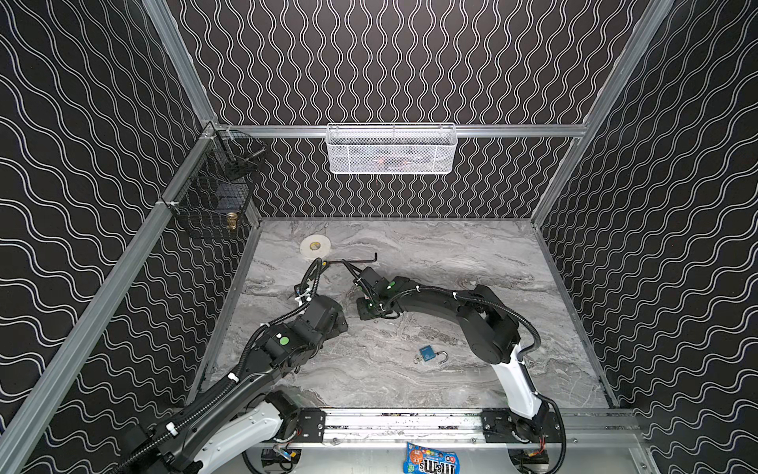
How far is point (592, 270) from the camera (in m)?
0.921
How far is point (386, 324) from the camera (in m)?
0.937
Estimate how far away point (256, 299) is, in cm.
99.8
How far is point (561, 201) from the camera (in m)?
1.118
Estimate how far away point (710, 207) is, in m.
0.580
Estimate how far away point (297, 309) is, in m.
0.592
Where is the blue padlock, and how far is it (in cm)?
(427, 353), 87.4 cm
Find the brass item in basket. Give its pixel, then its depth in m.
(232, 217), 0.827 m
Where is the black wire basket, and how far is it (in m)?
(211, 197), 0.956 m
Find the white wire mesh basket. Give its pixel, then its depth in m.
(389, 149), 0.615 m
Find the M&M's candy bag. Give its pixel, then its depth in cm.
(418, 459), 70.1 cm
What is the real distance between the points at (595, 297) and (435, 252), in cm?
52.5
